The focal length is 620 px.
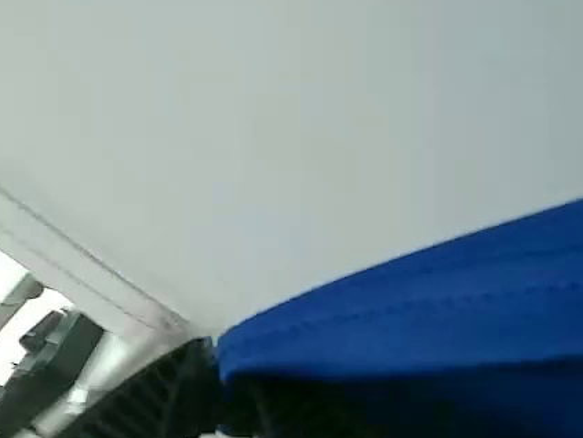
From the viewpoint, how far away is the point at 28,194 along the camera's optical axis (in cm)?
54.0

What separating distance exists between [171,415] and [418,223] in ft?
1.21

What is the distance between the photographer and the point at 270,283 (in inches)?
20.73

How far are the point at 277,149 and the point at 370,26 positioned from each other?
10.9 cm

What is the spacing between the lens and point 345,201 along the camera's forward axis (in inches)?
18.02

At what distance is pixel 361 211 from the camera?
45.9 cm

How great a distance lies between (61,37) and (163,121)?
0.297 ft

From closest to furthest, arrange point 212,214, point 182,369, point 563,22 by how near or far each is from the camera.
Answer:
point 182,369, point 563,22, point 212,214

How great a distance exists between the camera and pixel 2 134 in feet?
1.66

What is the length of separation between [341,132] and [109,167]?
0.20 meters

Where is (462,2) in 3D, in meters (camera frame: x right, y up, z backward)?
(0.094, 0.119, -0.357)

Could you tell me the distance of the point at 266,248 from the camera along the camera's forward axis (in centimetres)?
50.4

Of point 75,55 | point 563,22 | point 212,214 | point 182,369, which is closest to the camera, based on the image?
point 182,369

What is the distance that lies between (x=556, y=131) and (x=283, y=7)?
18.0 centimetres

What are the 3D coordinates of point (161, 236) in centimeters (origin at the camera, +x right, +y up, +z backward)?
(-11.1, -1.5, -52.7)

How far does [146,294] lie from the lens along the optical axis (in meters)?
0.58

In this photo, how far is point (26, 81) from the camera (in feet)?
1.54

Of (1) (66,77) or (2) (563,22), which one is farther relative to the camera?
(1) (66,77)

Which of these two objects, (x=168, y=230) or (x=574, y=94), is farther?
(x=168, y=230)

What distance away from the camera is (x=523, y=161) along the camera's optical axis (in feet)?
1.33

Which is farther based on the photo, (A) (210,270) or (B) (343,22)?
(A) (210,270)

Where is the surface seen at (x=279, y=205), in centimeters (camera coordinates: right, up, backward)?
(-1.0, 1.0, -47.6)

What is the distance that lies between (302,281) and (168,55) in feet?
0.68
